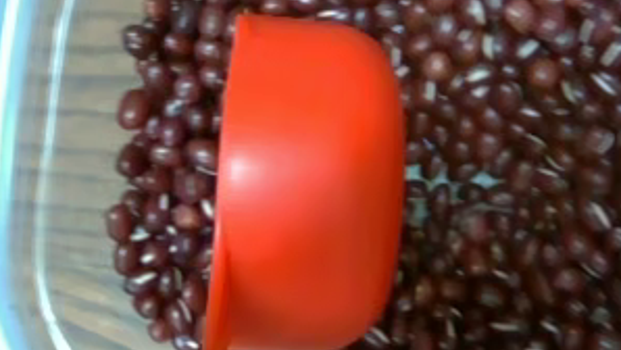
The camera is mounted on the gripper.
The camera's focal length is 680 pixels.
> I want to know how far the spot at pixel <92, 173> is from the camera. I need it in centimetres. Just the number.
18.4
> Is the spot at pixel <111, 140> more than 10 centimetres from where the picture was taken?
Yes.
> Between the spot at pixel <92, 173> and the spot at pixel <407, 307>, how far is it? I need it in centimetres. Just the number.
9.4
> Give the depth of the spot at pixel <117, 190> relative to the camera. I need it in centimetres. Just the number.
18.4
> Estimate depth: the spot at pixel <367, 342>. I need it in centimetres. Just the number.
14.5
